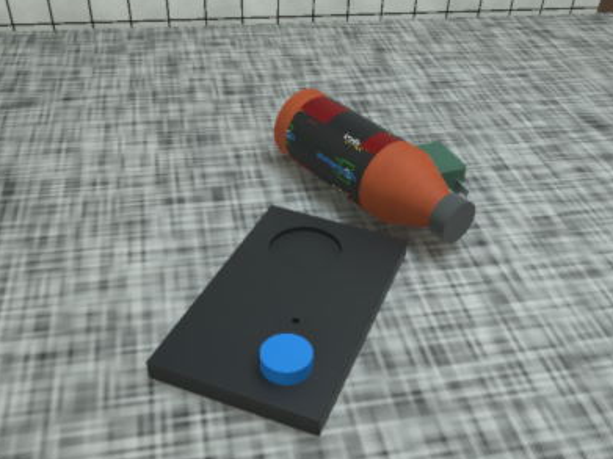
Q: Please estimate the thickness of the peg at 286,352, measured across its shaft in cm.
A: 2.7
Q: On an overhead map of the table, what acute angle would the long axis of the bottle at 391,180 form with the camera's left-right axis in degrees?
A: 52
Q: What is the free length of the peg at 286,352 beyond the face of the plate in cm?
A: 0.9
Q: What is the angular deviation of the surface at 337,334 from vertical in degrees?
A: 90
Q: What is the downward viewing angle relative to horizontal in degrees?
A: 36
